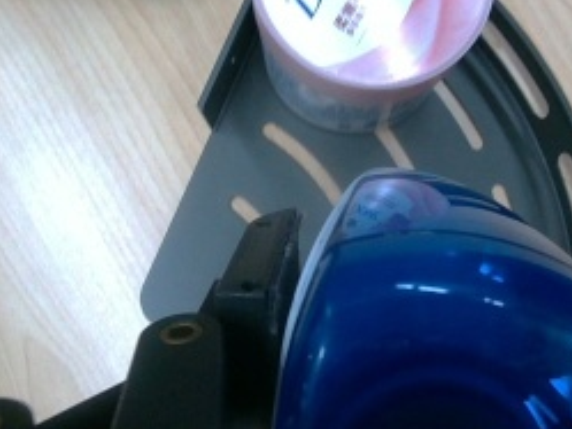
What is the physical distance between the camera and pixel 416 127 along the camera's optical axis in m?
0.26

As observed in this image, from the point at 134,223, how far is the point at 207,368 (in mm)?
198

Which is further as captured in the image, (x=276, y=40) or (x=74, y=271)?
(x=74, y=271)

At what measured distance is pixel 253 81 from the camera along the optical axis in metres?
0.26

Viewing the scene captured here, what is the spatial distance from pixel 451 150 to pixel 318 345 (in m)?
0.22

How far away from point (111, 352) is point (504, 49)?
25.1 centimetres

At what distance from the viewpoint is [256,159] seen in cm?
25.8

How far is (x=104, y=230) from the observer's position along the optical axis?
255 millimetres

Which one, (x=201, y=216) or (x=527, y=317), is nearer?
(x=527, y=317)

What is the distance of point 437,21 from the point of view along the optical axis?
0.623ft

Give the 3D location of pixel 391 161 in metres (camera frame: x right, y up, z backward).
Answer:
(0.056, 0.027, -0.257)

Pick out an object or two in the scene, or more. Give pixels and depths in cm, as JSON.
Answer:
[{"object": "glossy blue cap", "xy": [446, 342], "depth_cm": 6.2}, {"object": "Dove tub", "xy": [370, 24], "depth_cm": 19.0}]

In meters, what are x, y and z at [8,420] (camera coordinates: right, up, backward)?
(-0.034, -0.025, -0.064)

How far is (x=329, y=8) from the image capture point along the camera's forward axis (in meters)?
0.19

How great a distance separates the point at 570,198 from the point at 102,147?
238 mm

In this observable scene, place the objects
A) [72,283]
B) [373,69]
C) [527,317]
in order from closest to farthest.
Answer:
1. [527,317]
2. [373,69]
3. [72,283]

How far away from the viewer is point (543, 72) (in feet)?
0.73

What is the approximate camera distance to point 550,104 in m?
0.23
